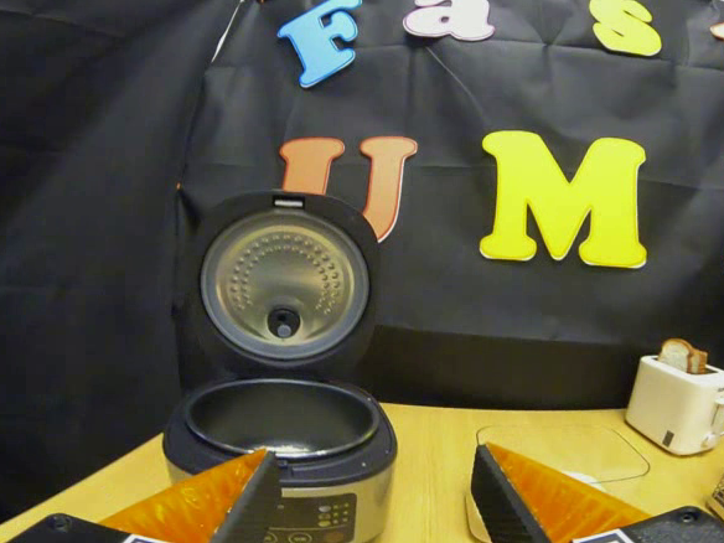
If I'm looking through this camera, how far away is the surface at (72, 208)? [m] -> 0.697 m
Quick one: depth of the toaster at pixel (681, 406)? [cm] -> 43.3 cm
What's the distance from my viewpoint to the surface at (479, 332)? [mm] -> 719 mm
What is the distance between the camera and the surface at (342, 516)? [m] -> 0.244 m
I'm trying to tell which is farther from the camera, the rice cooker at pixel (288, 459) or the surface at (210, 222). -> the surface at (210, 222)
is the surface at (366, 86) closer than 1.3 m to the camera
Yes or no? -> yes
